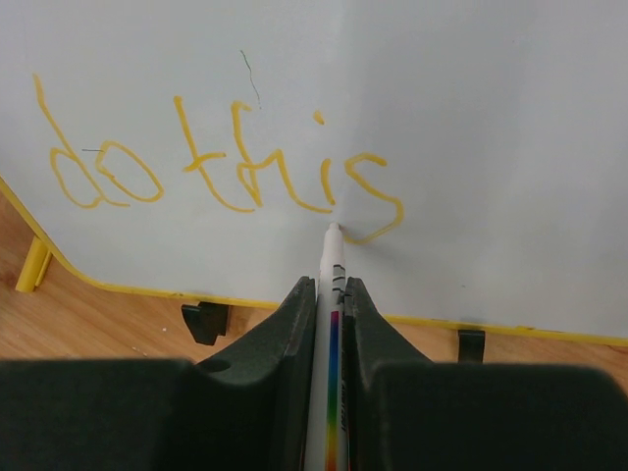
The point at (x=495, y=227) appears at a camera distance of 16.8 cm.
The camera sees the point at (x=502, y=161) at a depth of 14.7 cm.
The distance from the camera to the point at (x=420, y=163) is 15.7 cm.
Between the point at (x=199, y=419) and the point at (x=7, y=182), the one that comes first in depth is the point at (x=199, y=419).
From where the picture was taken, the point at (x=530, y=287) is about 18.7 cm away.
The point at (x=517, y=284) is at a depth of 18.8 cm.
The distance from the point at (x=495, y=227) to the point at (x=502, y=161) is 3.2 cm.
